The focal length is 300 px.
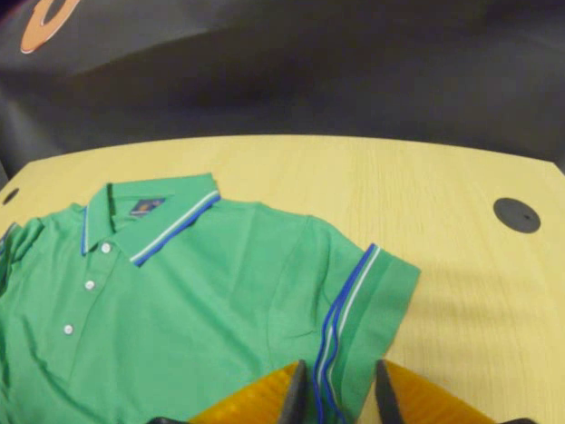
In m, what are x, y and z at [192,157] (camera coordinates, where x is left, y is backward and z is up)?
(0.105, -0.331, 0.074)

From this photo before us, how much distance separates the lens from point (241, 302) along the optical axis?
172 mm

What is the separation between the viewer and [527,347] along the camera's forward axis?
0.110m

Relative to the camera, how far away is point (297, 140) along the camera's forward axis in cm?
33.2

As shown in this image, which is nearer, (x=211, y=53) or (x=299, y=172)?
(x=299, y=172)

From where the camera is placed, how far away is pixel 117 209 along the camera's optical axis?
10.49 inches

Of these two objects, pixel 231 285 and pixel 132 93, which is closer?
pixel 231 285

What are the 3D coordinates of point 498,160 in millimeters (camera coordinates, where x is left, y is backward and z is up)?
(-242, -276, 80)

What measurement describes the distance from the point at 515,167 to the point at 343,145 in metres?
0.202

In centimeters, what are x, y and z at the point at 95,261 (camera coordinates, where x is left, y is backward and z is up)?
(15.8, -20.9, -3.7)

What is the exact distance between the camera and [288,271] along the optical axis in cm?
18.5

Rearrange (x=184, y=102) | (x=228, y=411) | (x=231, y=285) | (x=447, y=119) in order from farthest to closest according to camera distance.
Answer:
(x=184, y=102) > (x=447, y=119) > (x=231, y=285) > (x=228, y=411)

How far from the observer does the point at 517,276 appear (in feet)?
0.495

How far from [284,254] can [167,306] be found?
8.8cm

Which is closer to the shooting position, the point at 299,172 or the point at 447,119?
the point at 299,172

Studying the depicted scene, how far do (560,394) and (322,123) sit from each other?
0.395 meters

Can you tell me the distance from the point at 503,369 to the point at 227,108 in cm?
43.3

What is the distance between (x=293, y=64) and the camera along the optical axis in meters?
0.319

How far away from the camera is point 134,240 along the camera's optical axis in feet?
0.720

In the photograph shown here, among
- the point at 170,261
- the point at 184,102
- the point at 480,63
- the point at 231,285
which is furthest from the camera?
the point at 184,102

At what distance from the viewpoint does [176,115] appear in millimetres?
420

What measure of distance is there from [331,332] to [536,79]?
1.220 ft

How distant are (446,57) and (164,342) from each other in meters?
0.387
